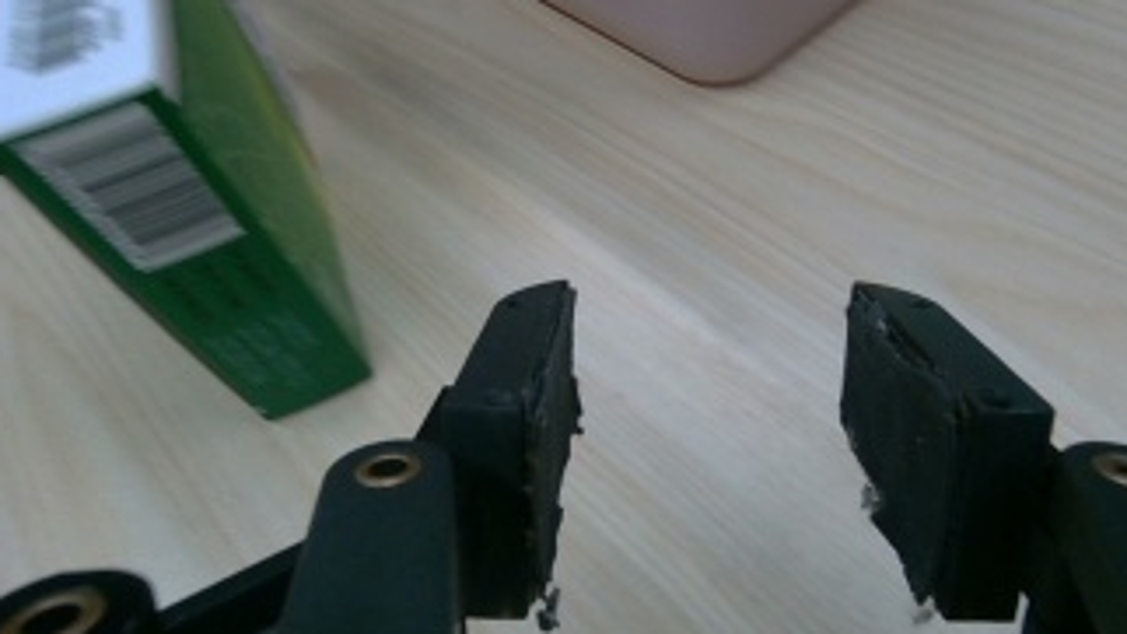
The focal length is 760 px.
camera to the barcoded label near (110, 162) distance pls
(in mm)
about 121 millimeters
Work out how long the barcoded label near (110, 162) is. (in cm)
about 3.0 centimeters
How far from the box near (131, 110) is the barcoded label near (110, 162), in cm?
about 1.0 centimeters
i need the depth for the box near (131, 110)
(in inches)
about 4.6 inches
